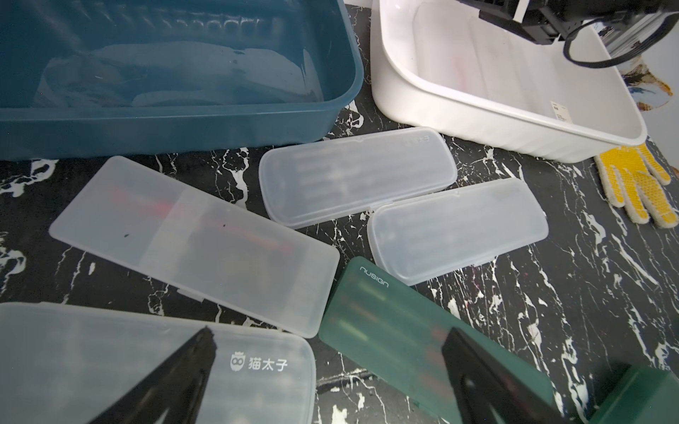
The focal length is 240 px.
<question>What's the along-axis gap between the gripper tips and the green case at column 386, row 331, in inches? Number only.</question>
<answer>2.5</answer>
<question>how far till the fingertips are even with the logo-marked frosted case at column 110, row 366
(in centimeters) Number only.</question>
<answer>3.3</answer>
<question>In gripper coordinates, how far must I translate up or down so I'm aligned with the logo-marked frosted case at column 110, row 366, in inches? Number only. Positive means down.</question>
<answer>2.8</answer>
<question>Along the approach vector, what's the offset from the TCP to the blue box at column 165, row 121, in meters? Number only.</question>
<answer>0.108</answer>
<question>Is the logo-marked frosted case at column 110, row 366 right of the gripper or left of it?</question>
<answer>left</answer>
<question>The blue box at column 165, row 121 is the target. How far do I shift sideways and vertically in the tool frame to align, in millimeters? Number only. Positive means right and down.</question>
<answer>(-115, -63)</answer>
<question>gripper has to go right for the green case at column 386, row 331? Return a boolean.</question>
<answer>True</answer>
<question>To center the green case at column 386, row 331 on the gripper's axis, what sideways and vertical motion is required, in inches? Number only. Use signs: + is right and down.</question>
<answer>(1.7, 3.1)</answer>
